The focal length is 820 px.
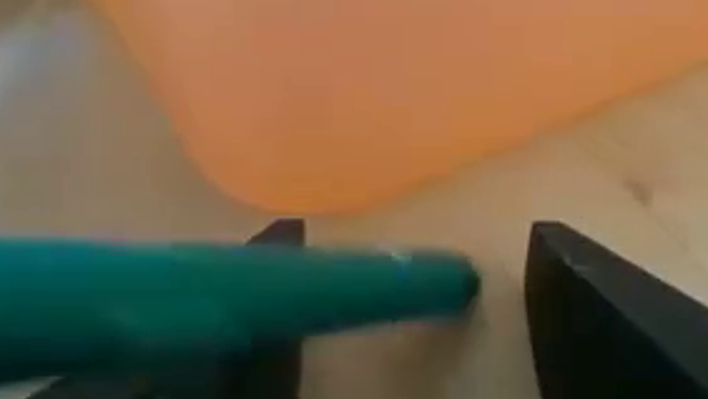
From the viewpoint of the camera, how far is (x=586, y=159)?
0.129 m

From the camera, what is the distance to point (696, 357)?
2.70 inches

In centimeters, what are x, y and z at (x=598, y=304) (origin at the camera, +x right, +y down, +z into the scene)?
(2.3, 1.0, 7.9)

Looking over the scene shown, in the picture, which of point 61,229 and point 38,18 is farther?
point 38,18

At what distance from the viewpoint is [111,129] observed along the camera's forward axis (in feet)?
0.437

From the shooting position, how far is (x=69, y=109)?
0.448 feet

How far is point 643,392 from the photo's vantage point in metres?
0.071

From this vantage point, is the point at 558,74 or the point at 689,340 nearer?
the point at 689,340

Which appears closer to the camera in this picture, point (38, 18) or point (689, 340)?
point (689, 340)

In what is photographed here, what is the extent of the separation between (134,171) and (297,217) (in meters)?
0.031

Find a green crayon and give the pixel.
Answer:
(119, 314)

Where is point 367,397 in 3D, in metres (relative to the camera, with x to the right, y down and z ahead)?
(0.002, 0.024, 0.101)

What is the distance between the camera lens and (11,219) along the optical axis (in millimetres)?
119

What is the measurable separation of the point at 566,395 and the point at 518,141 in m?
0.053

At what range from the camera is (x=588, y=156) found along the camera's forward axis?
130 mm

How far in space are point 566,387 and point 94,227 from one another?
0.229 ft

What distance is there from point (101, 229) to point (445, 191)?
0.051 meters

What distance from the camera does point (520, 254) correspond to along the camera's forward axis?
114 millimetres
